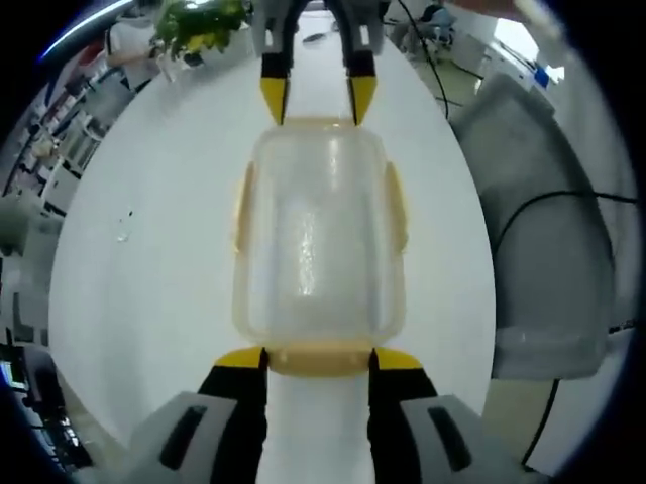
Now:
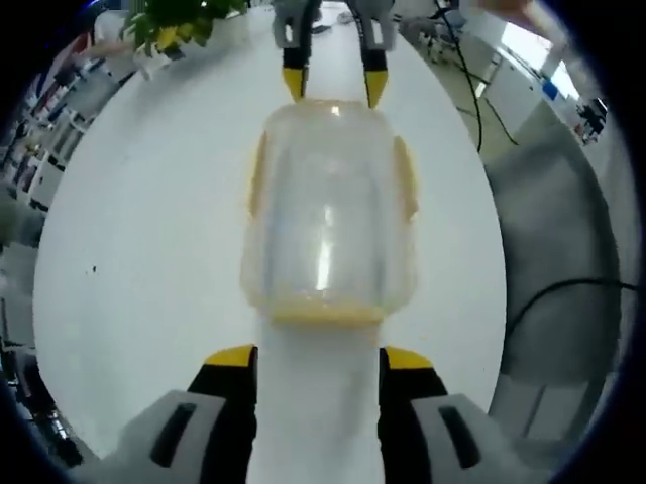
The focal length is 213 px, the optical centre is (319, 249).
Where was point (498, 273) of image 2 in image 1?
[468, 188]
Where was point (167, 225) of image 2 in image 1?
[204, 167]
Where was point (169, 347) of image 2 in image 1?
[196, 250]
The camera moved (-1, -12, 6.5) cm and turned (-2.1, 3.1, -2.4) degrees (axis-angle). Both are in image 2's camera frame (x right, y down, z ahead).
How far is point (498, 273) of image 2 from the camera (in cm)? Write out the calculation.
Match in image 1: (468, 188)
Lens distortion: too large to triangulate
Depth ~ 19.2 cm
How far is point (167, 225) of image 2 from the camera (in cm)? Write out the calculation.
Match in image 1: (204, 167)
Lens distortion: too large to triangulate
Depth ~ 20.6 cm
